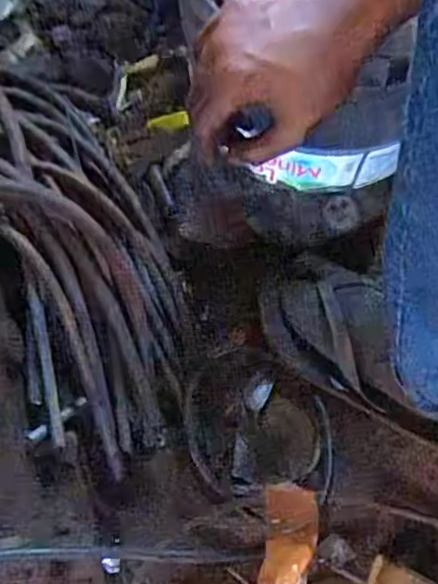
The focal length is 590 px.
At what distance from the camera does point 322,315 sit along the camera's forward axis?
63.1 cm

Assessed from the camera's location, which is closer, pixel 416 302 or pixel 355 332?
pixel 416 302

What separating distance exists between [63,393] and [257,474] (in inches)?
8.30

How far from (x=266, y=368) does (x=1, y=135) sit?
0.355 metres

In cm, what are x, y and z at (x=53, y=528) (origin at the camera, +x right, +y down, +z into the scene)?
(-15.1, 21.7, 52.2)

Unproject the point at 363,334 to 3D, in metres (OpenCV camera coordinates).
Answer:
(0.155, 0.047, 0.617)

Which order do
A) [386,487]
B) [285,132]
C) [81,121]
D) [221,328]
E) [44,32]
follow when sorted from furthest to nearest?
[44,32]
[81,121]
[221,328]
[386,487]
[285,132]

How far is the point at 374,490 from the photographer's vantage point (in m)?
0.582

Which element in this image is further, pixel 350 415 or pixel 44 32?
pixel 44 32

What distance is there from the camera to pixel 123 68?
2.587 feet

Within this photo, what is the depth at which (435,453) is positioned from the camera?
1.959 ft

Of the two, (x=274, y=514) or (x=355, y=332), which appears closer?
(x=274, y=514)

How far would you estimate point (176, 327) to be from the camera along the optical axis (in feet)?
2.077

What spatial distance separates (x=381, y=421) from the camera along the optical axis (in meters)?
0.603

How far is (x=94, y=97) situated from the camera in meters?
0.763

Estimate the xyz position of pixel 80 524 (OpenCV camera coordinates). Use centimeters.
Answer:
(-12.9, 21.8, 53.3)

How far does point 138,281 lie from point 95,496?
0.225 meters

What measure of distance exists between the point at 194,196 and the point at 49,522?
1.289 feet

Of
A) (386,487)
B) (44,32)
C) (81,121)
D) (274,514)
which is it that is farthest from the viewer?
(44,32)

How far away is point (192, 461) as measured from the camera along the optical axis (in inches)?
23.09

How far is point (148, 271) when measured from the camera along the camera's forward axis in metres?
0.642

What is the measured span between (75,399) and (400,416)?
1.097ft

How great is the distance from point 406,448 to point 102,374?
1.067ft
